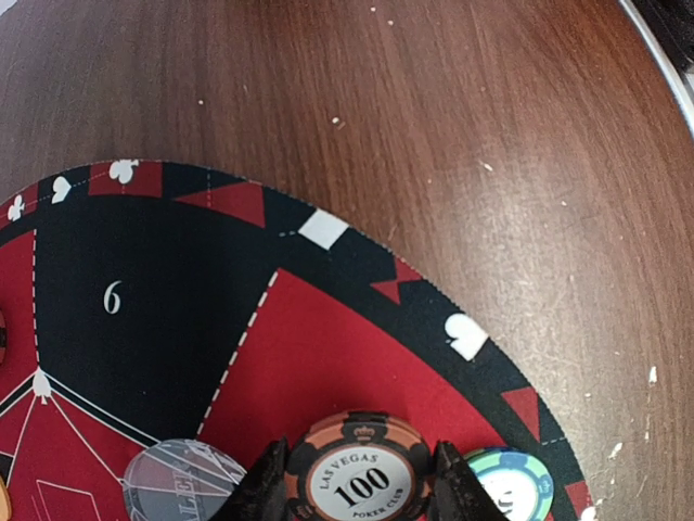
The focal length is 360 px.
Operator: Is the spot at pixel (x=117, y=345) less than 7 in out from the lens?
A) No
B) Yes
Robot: B
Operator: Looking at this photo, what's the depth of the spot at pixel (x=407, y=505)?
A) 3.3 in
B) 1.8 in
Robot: A
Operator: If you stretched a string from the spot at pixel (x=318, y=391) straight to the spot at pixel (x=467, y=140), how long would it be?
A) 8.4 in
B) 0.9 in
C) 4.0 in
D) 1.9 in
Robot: C
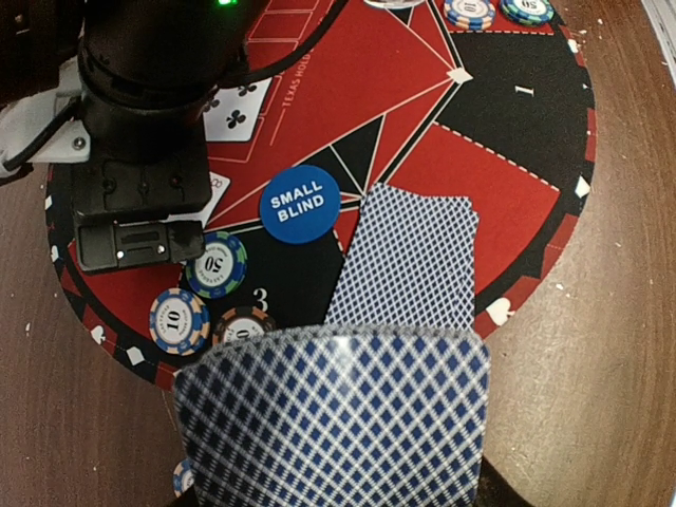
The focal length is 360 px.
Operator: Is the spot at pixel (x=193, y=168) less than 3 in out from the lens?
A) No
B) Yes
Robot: A
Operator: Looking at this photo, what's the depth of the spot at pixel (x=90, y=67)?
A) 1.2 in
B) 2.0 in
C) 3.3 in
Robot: C
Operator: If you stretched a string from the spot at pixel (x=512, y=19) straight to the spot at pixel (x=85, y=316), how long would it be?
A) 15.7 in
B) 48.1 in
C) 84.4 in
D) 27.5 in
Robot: A
